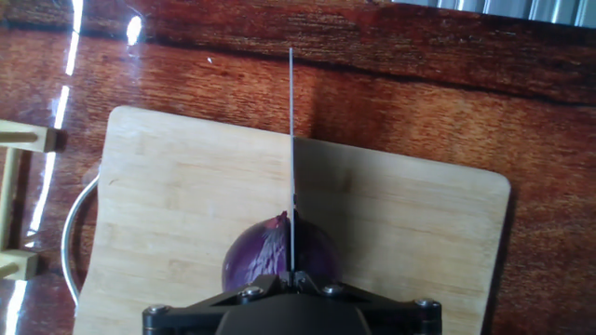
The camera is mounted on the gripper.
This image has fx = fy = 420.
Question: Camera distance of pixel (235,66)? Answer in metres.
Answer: 0.364 m

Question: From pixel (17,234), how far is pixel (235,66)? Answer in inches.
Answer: 9.5 in

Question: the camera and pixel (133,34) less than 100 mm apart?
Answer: Nope

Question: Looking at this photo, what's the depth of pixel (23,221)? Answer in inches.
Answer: 14.6 in

